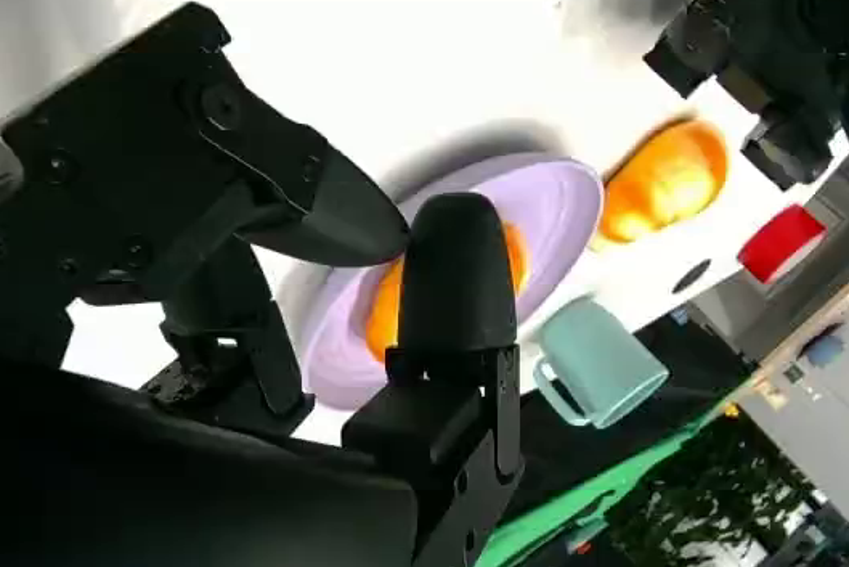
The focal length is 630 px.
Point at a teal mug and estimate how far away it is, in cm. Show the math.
Location: (599, 360)
Edges: (546, 324), (631, 409)
Span in the image = √((631 − 546)² + (409 − 324)²) = 120 px
True span ≈ 10.5 cm
Depth = focal length × true span / span in the image = 630 × 10.5 / 120 = 55.1 cm
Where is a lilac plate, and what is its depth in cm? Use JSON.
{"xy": [549, 195], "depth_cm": 34.5}
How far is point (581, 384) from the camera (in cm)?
52.7
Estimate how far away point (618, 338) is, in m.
0.523
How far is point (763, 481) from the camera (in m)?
4.112
